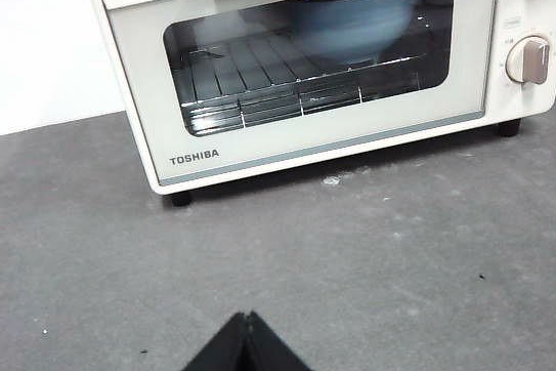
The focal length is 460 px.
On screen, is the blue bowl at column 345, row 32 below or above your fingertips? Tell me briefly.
In the picture, the blue bowl at column 345, row 32 is above the fingertips.
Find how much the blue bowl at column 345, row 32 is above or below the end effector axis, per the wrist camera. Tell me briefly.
Should be 9.1 centimeters up.
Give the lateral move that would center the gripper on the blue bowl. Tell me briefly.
Roughly 7.8 centimeters right for the blue bowl.
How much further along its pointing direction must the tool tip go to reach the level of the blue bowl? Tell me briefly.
I'd say 27.8 centimeters.
